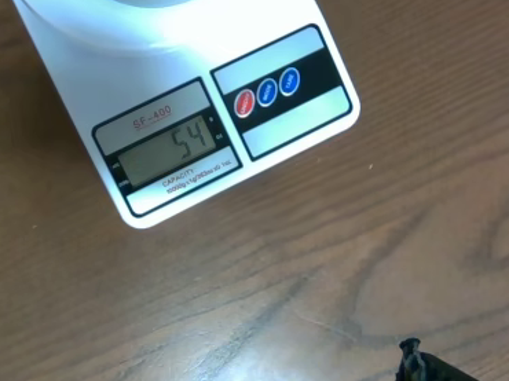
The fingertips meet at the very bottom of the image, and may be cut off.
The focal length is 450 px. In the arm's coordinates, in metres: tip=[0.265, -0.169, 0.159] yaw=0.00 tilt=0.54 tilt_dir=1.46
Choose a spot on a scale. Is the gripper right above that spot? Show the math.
Scale: pixel (193, 58)
Spot straight below the gripper: (169, 300)
Gap right in the image ≈ 0.011 m
Gap up in the image ≈ 0.134 m
Image right, in the arm's axes = (cos(yaw), sin(yaw)) = (cos(0.00), sin(0.00)) = (1.000, 0.000)
Image up, in the arm's axes = (-sin(yaw), cos(yaw)) = (0.000, 1.000)
Move = gap right * image right + gap up * image up = 0.011 * (1.000, 0.000) + 0.134 * (0.000, 1.000) = (0.011, 0.134) m
Goal = tip + move = (0.265, -0.169) + (0.011, 0.134) = (0.276, -0.035) m
Distance to move = sqrt(0.011^2 + 0.134^2) = 0.134 m
Lined up (within 0.02 m)? 0.134 >= 0.02, so no
